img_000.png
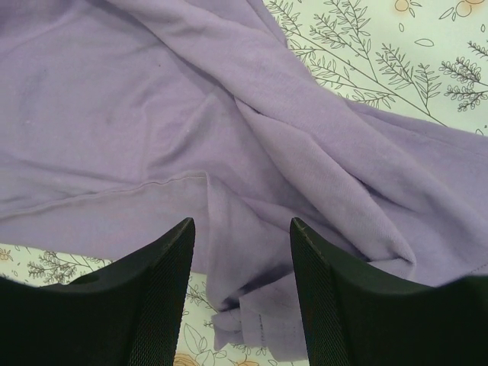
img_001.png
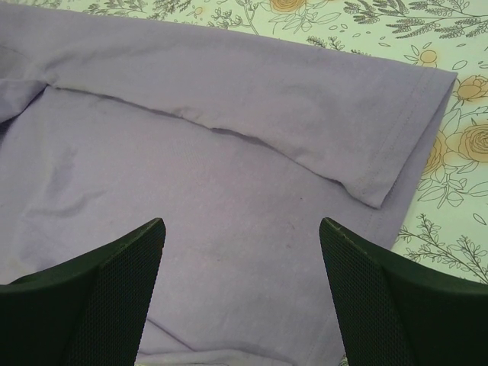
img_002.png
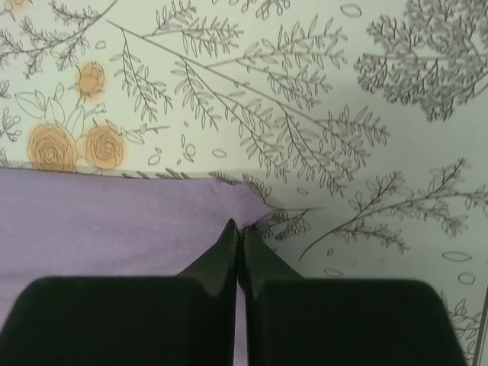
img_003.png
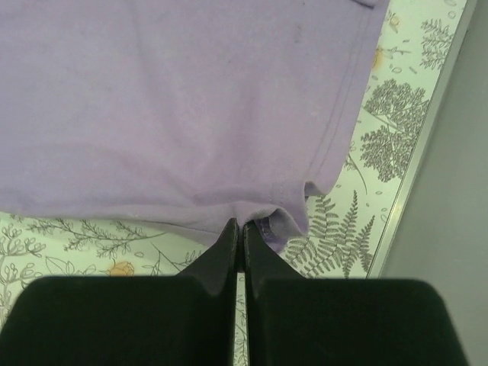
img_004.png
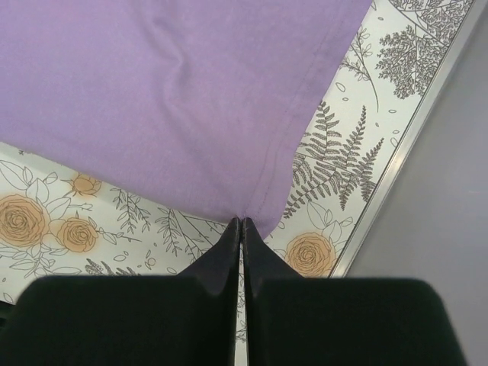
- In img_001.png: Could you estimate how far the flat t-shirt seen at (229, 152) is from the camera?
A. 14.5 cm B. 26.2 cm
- B
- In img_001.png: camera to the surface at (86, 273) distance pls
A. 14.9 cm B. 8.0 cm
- B
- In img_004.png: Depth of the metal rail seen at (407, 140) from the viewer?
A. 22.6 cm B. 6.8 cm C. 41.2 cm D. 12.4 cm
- A
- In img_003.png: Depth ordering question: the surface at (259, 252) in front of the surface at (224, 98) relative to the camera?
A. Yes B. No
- A
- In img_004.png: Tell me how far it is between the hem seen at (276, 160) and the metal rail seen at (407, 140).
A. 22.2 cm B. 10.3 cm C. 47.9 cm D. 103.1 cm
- B
